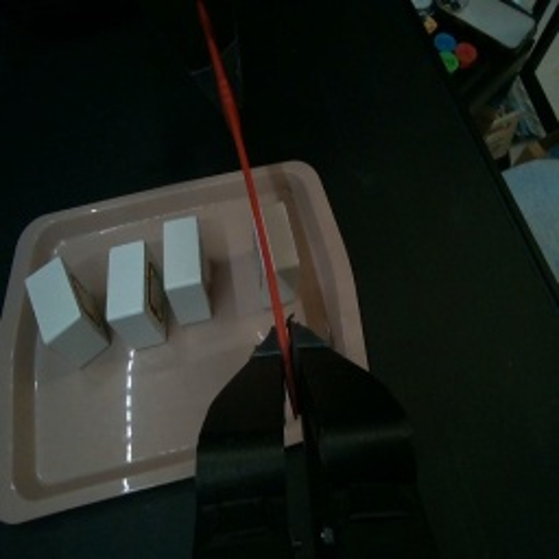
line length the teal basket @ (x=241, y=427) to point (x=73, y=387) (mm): not found
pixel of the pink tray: (x=88, y=470)
